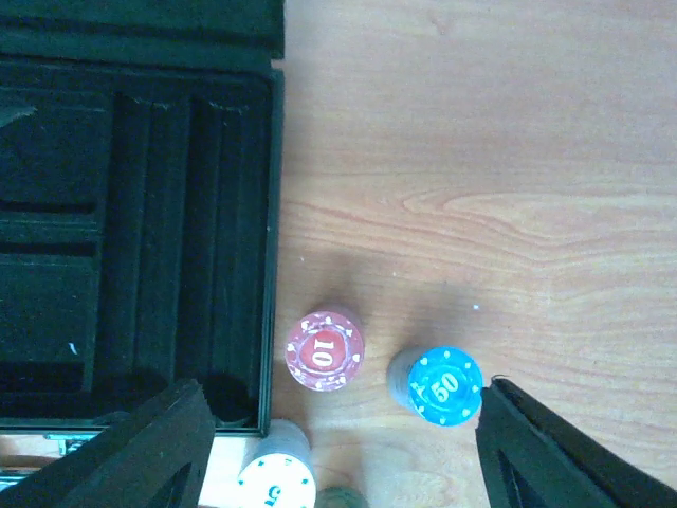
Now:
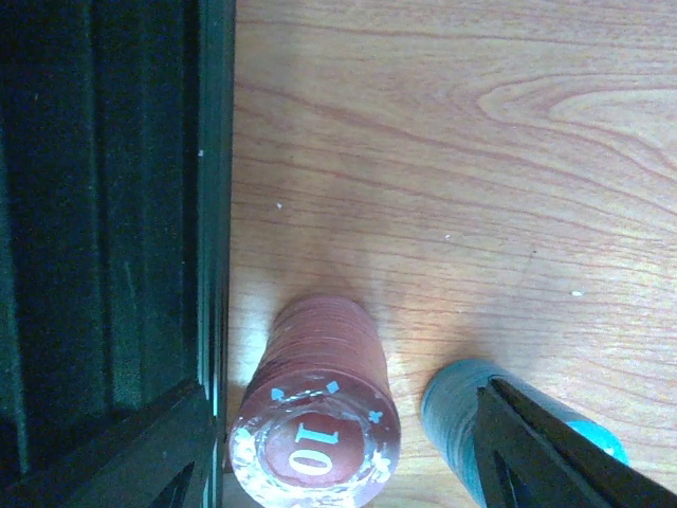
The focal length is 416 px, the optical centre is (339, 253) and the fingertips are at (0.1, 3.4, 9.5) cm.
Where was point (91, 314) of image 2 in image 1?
[205, 316]
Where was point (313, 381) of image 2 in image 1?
[319, 317]
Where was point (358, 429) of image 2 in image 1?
[342, 339]
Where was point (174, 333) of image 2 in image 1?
[248, 325]
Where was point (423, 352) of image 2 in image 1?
[386, 343]
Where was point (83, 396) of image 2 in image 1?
[197, 361]
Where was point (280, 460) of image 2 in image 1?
[308, 359]
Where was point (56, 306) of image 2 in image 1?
[189, 309]
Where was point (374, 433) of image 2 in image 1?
[346, 341]
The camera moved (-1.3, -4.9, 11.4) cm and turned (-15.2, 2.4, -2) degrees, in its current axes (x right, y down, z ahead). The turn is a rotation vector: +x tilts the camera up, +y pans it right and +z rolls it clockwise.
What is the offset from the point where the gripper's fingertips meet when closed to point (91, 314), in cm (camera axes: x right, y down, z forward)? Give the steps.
Match in image 1: (205, 316)
Lens distortion: small
Corrected for the turn = (205, 316) rotated by (15.2, -2.4, 2) degrees = (186, 200)
Parallax in y = 200 - 314 = -114 px
Pixels from centre = 200 - 253 = -53 px
Depth = (focal length * move down - pixels from centre * move ahead) / parallax = (416 * (-4.9) - (-53) * 11.4) / (-114) = (-2038.4 - (-604.2)) / (-114) = -1434.2 / (-114) = 12.6 cm
Right of the camera = (x - centre x) * depth / focal length = (91 - 339) * 12.6 / 416 = -7.5 cm
Down from the camera = (y - centre y) * depth / focal length = (314 - 253) * 12.6 / 416 = 1.8 cm
Offset = (right, down, depth) - fingertips = (-7.5, 1.8, 12.6) - (0.1, 3.4, 9.5) = (-7.6, -1.6, 3.1) cm
Is that point where the fingertips would close? no
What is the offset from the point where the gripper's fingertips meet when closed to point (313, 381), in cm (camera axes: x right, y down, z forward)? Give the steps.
Match in image 1: (319, 317)
Lens distortion: small
Corrected for the turn = (319, 317) rotated by (15.2, -2.4, 2) degrees = (301, 205)
Parallax in y = 205 - 381 = -176 px
Pixels from centre = 205 - 253 = -48 px
Depth = (focal length * move down - pixels from centre * move ahead) / parallax = (416 * (-4.9) - (-48) * 11.4) / (-176) = (-2038.4 - (-547.2)) / (-176) = -1491.2 / (-176) = 8.5 cm
Right of the camera = (x - centre x) * depth / focal length = (313 - 339) * 8.5 / 416 = -0.5 cm
Down from the camera = (y - centre y) * depth / focal length = (381 - 253) * 8.5 / 416 = 2.6 cm
Offset = (right, down, depth) - fingertips = (-0.5, 2.6, 8.5) - (0.1, 3.4, 9.5) = (-0.6, -0.8, -1.0) cm
Is that point where the fingertips would close? maybe
